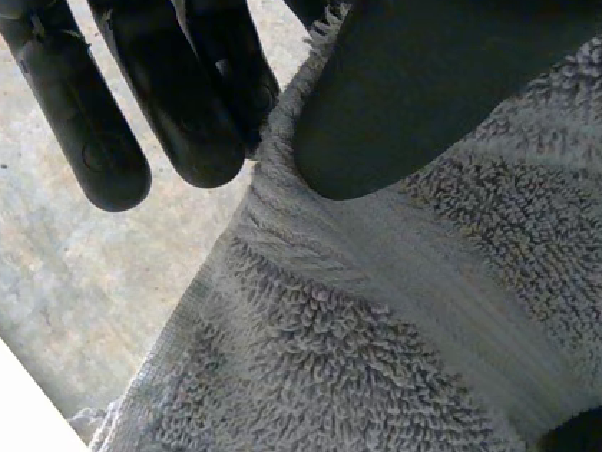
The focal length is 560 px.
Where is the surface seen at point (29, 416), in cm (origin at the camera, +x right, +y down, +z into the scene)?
(-30.2, 21.2, 62.1)

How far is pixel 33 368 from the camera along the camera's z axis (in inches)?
25.26

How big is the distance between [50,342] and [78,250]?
110 millimetres

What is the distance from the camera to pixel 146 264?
2.128 ft

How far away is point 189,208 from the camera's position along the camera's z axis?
0.651 m

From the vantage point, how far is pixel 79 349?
645 mm

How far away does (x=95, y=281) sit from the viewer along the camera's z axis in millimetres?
646

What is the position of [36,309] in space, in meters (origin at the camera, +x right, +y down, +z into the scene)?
(-0.307, 0.096, 0.642)

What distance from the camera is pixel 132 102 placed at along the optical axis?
0.647 meters

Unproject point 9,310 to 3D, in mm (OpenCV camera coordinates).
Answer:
(-338, 98, 641)

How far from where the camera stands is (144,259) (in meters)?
0.649

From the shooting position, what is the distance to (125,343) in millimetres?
647

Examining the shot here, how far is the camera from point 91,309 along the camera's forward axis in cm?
64.5
